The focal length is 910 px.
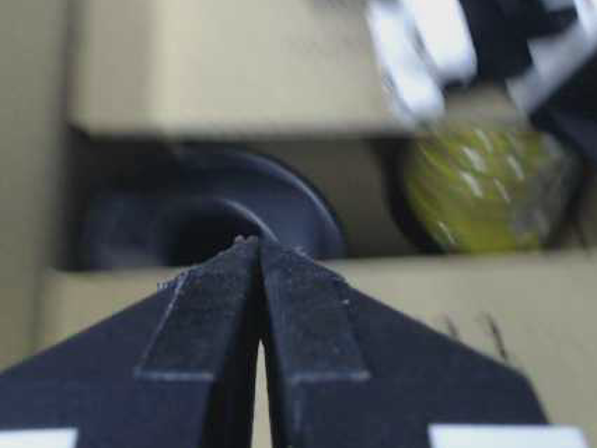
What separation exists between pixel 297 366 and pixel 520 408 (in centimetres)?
2.5

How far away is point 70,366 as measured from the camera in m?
0.101

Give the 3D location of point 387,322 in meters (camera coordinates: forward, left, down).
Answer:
(0.112, -0.011, 0.012)

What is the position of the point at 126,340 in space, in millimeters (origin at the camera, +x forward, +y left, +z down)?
(110, 21, 14)

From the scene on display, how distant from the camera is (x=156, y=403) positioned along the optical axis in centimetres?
9.2

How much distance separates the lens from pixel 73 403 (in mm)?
91

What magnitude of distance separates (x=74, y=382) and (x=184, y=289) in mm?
33

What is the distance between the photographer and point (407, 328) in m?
0.113

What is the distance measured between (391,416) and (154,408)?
24 millimetres

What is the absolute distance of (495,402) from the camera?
90 millimetres

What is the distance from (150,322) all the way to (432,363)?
0.037m

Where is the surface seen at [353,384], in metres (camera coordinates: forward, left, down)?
(0.096, -0.006, 0.017)

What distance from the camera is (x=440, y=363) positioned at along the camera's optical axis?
0.327 ft

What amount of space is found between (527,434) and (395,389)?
1.5cm

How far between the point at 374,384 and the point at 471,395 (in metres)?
0.010

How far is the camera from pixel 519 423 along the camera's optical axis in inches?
3.36

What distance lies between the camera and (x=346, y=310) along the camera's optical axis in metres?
0.118

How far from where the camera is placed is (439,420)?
8.6 centimetres
